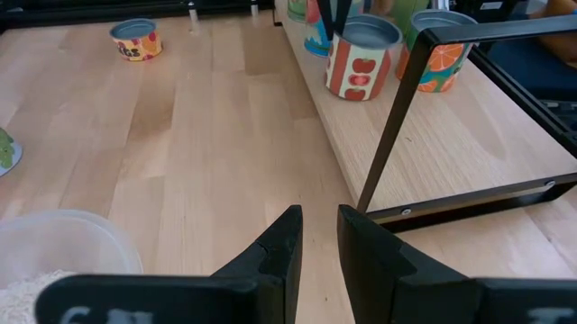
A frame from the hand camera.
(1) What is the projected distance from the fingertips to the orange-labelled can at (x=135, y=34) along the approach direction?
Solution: Around 34.9 centimeters.
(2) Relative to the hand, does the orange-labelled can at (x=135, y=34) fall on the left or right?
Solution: Left.
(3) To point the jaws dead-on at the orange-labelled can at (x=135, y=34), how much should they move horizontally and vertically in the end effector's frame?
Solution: 23.1 centimeters left / 8.9 centimeters up.
